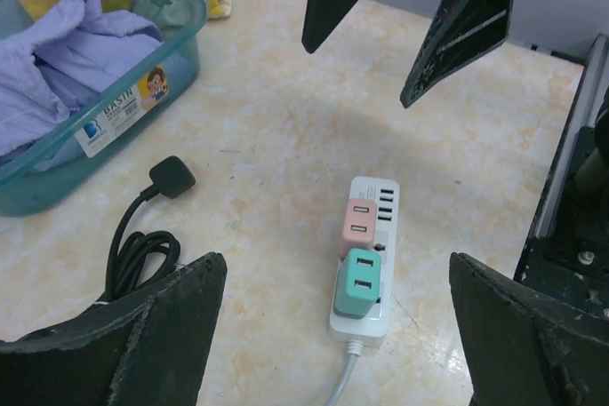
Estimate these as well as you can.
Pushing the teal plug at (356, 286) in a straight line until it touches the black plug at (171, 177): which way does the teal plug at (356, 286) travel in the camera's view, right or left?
left
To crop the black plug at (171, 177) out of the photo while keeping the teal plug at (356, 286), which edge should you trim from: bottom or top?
top
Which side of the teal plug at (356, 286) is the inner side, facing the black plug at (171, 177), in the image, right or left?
left
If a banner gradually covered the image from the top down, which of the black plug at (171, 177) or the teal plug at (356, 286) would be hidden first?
the black plug
